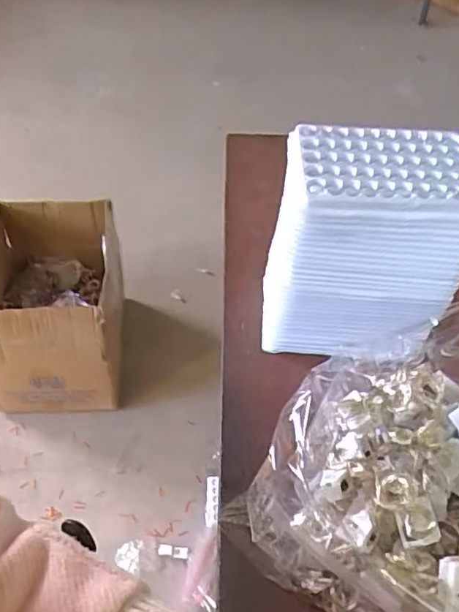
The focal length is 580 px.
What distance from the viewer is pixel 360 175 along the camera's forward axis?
413 millimetres

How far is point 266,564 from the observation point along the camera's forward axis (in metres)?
0.377

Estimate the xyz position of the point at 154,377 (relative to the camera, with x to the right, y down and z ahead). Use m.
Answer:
(-0.184, 0.175, 1.402)

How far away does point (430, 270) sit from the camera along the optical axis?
0.435 m

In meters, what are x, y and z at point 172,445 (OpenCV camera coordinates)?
(-0.122, 0.300, 1.224)

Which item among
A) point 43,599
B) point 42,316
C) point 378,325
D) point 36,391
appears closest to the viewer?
point 43,599

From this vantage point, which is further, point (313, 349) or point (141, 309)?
point (141, 309)

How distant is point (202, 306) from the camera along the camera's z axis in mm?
1574

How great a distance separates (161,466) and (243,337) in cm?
75.7

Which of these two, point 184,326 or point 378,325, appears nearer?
point 378,325

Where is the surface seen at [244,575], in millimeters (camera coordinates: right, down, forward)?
(10, 182, 380)

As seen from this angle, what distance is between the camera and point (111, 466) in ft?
3.894

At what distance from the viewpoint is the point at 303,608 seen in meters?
0.365

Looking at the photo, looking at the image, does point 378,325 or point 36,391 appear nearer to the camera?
point 378,325

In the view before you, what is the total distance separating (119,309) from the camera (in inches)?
57.59

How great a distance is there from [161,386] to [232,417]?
3.097 ft

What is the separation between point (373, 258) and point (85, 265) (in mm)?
1106

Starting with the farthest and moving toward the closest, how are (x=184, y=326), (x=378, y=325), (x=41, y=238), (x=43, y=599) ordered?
(x=184, y=326) > (x=41, y=238) > (x=378, y=325) > (x=43, y=599)

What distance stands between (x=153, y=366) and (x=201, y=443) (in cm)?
28.3

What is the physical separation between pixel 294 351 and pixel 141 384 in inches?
37.26

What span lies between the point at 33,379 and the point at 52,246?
1.189 feet

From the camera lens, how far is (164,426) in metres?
1.262

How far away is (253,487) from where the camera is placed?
0.342 metres
